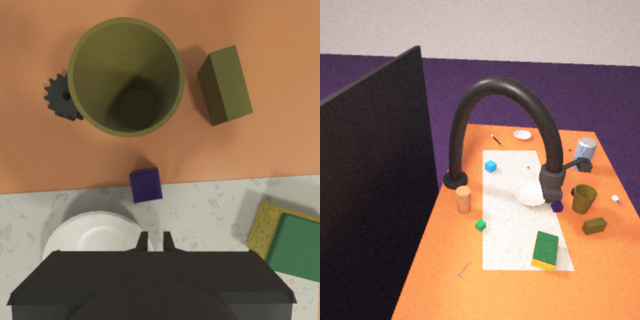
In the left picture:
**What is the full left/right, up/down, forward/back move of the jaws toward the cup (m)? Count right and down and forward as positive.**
-0.026, -0.139, +0.021

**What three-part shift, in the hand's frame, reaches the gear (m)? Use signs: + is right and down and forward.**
-0.090, -0.123, +0.031

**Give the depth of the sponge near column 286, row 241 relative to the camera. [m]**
0.149

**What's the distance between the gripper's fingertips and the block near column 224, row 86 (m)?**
0.143

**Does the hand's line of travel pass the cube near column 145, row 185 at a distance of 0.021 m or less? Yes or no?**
No.

